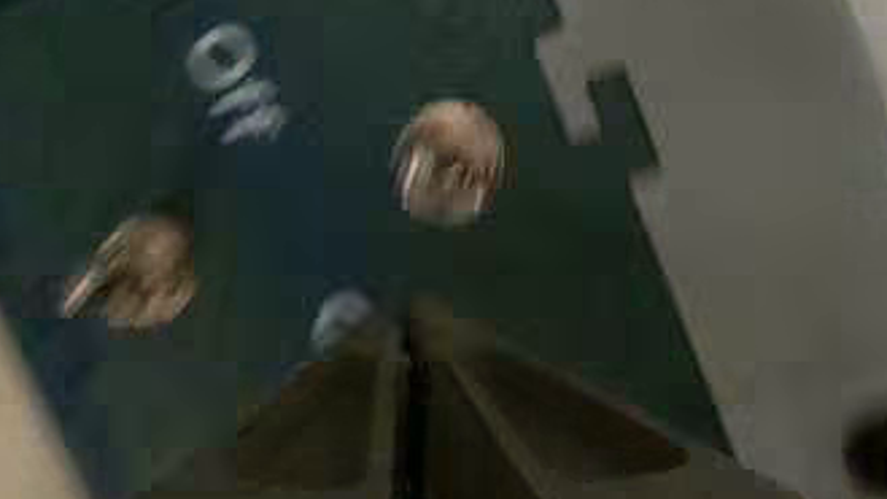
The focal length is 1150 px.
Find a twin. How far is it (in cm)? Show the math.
Pixel: (130, 271)
Edge pixels: (82, 269), (195, 269)
Size in pixels = 195 - 82 = 113 px
Real size ≈ 2.0 cm
Distance = focal length * real size / size in pixels = 1150 * 2.0 / 113 = 20.4 cm
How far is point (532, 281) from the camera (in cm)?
17.6
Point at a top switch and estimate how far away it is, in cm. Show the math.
Pixel: (446, 160)
Edge pixels: (448, 101), (448, 225)
Size in pixels = 225 - 101 = 124 px
Real size ≈ 1.9 cm
Distance = focal length * real size / size in pixels = 1150 * 1.9 / 124 = 17.6 cm
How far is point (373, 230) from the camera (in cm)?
17.9
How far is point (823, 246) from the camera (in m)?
0.17
